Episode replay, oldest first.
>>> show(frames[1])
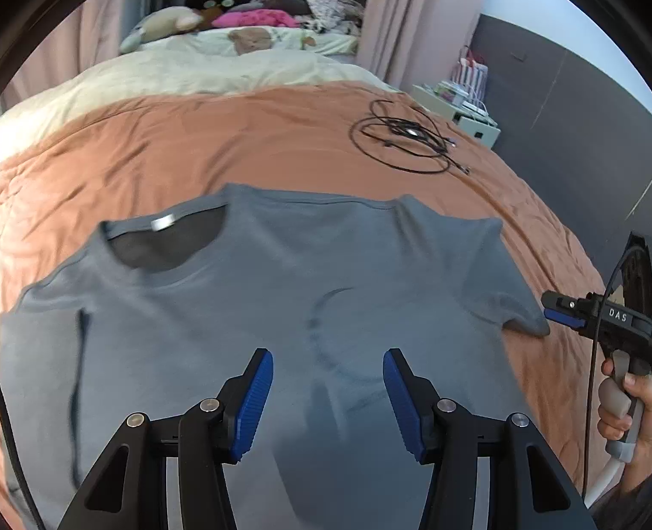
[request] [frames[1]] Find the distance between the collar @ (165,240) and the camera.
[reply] I'd estimate 23.5 cm.
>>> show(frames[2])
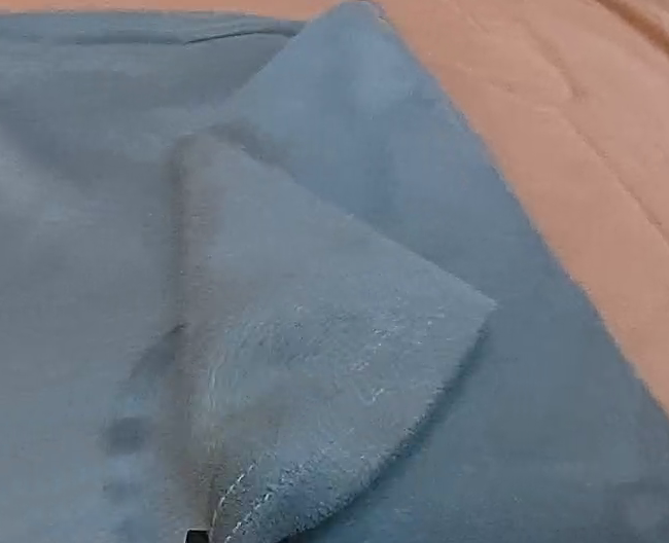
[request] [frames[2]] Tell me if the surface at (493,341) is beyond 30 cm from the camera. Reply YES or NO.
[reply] NO
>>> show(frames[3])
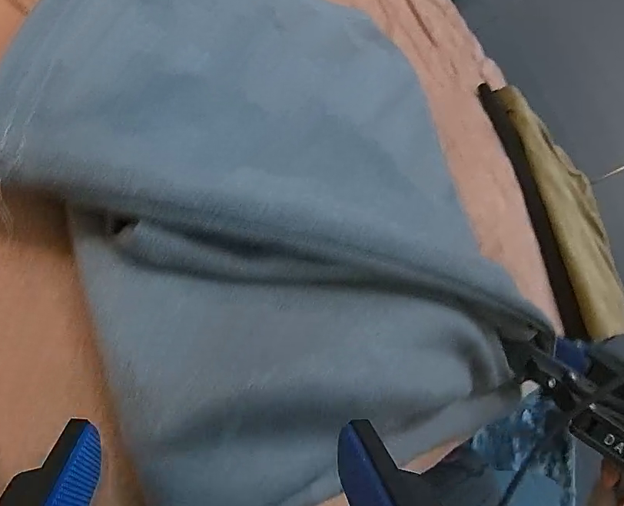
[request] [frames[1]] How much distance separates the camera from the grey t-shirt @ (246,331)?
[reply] That's 19.9 cm.
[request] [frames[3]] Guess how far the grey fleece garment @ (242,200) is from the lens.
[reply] 15.3 cm or so.
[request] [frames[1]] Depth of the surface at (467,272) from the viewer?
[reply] It's 27.8 cm away.
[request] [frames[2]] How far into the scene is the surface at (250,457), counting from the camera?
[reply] 12.2 cm.
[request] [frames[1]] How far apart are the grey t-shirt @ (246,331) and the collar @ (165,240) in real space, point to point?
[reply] About 13.6 cm, straight-line.
